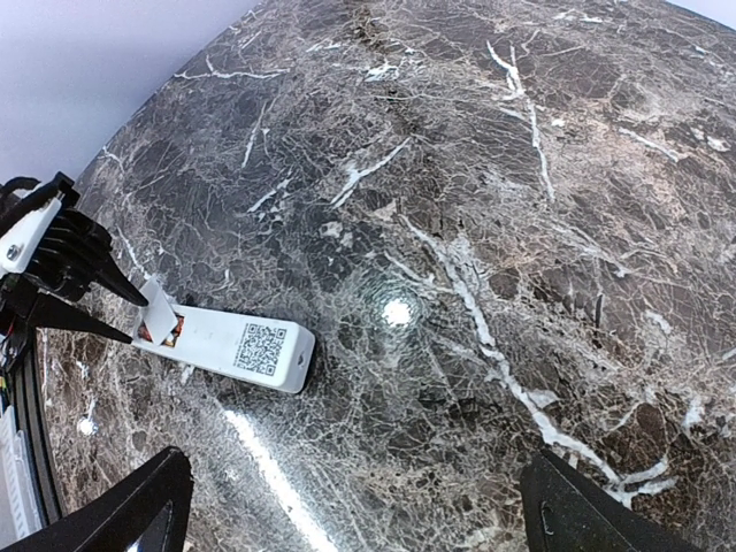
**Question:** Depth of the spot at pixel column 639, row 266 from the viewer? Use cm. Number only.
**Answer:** 16.1

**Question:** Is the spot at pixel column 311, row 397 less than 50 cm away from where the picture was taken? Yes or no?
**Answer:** yes

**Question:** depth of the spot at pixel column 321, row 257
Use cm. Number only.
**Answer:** 23.9

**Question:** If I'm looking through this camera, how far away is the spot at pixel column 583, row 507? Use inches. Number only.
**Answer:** 2.5

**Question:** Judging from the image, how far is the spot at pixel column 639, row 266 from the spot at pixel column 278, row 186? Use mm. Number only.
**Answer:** 241

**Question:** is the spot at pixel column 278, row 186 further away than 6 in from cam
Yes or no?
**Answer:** yes

